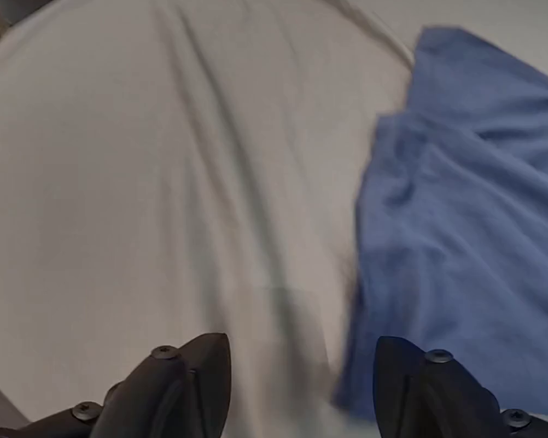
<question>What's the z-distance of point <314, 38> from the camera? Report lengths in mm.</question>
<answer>279 mm</answer>
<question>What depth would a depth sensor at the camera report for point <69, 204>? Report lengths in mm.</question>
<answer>197 mm</answer>
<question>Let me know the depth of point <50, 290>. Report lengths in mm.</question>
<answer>166 mm</answer>
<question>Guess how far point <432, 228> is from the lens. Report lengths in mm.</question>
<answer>167 mm</answer>
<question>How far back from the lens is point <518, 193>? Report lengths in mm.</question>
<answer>174 mm</answer>
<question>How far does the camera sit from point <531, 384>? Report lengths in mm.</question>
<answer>117 mm</answer>
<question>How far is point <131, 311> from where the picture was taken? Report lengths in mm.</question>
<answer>158 mm</answer>
